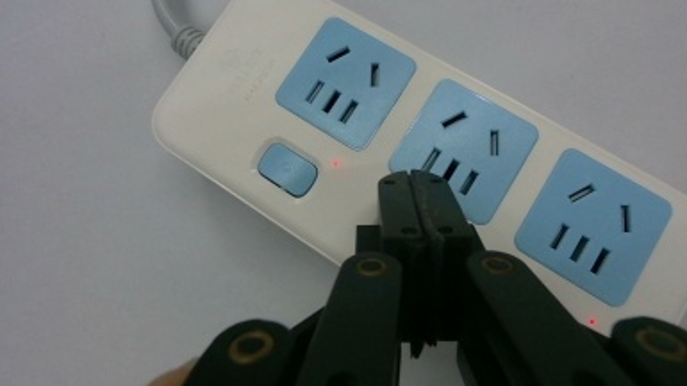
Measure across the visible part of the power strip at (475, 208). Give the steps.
Actual span: about 16.4 cm
Endpoints: (193, 55), (679, 320)
Apparent span = sqrt((679 - 193)^2 + (320 - 55)^2) = 554 px
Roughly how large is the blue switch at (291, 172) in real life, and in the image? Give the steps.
Actual span: about 1.8 cm
Endpoints: (263, 154), (311, 185)
Apparent span = sqrt((311 - 263)^2 + (185 - 154)^2) = 57 px
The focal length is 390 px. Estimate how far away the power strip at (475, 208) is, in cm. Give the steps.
Depth = focal length * actual span / apparent span = 390 * 16.4 / 554 = 11.5 cm
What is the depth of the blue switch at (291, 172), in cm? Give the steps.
Depth = focal length * actual span / apparent span = 390 * 1.8 / 57 = 12.3 cm
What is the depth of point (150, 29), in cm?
16.4
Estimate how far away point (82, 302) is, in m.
0.144
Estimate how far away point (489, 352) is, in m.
0.061
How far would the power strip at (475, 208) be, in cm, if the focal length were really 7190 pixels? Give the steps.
Depth = focal length * actual span / apparent span = 7190 * 16.4 / 554 = 212.8 cm
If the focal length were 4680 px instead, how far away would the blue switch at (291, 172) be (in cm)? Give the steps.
Depth = focal length * actual span / apparent span = 4680 * 1.8 / 57 = 147.8 cm
